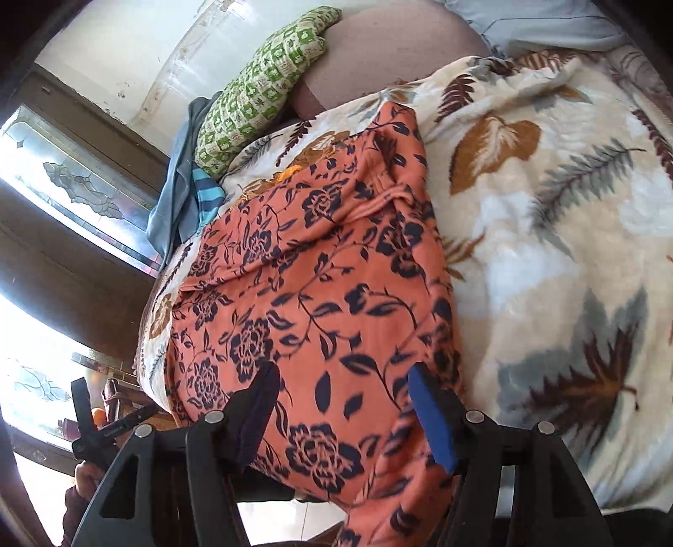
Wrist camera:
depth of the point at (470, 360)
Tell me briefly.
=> Looks like 15.2 cm.
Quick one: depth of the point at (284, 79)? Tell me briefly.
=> 43.6 cm, roughly.
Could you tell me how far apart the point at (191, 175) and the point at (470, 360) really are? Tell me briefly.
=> It comes to 79.4 cm.
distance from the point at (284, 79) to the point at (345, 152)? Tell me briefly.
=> It's about 34.1 cm.
